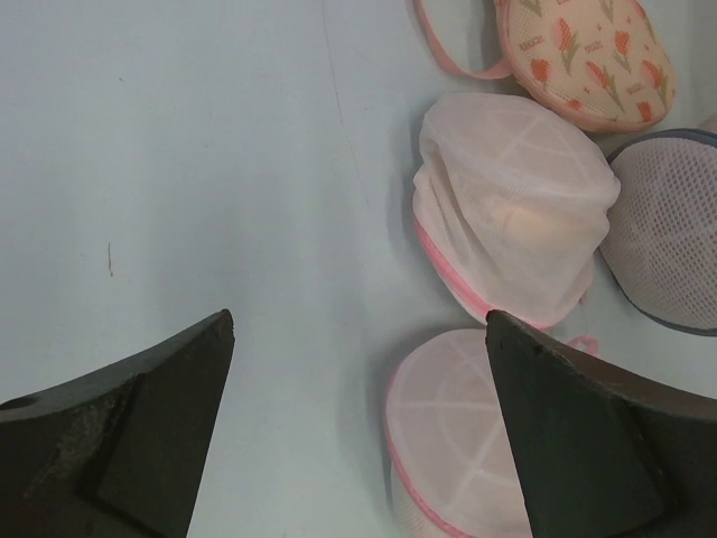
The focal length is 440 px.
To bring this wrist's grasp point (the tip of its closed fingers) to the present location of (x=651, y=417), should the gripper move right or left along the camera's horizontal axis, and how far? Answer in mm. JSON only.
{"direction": "right", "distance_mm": 45}

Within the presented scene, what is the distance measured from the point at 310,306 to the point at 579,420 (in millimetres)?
274

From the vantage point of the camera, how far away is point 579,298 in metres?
0.361

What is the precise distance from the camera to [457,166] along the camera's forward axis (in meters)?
0.318

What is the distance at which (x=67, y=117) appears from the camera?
0.330m

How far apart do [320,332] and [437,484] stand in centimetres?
14.0

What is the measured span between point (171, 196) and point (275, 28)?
0.563ft

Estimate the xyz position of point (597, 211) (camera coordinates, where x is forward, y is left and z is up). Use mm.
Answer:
(329, -178, 46)

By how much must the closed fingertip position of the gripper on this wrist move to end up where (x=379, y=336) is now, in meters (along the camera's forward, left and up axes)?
(0.205, -0.015, -0.035)

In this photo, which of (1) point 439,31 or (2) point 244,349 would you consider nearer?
(2) point 244,349

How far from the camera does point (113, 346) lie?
1.032ft

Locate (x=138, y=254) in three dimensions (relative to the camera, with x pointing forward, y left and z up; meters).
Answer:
(0.327, 0.168, 0.013)

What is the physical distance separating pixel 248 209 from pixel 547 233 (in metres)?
0.236

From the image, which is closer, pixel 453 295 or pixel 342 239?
pixel 453 295

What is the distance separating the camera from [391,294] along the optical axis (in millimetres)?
362

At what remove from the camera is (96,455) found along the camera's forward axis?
75 mm

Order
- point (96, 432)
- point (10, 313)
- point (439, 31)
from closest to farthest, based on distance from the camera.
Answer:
point (96, 432)
point (10, 313)
point (439, 31)

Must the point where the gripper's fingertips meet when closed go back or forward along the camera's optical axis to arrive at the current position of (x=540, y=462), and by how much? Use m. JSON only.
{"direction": "back", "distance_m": 0.044}

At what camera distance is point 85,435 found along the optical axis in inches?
2.82

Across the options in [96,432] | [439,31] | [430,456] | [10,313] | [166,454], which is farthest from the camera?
[439,31]

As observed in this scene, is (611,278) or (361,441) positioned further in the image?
(611,278)

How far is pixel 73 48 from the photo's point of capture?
13.33 inches

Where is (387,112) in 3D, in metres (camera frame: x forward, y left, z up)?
(0.384, -0.022, 0.140)

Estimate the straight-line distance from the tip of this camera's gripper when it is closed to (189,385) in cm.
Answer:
5.7

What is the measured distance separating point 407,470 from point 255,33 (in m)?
0.362

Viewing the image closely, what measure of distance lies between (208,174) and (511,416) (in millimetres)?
300

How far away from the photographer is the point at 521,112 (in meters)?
0.331
